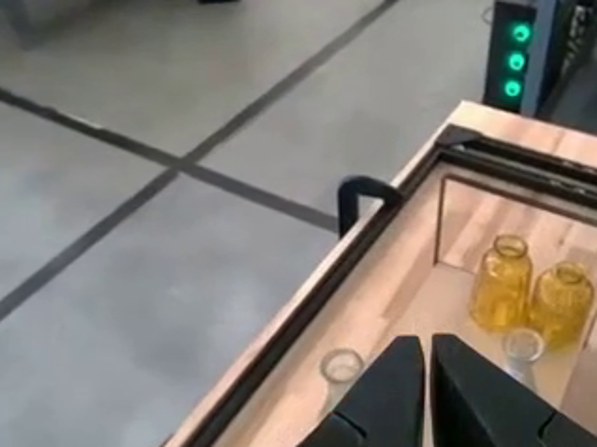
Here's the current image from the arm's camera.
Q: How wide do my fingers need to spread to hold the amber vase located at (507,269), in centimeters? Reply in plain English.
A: To grasp the amber vase located at (507,269), the gripper must open about 5.7 centimeters.
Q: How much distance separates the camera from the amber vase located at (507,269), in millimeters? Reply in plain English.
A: Looking through the camera, the amber vase located at (507,269) is about 624 millimeters away.
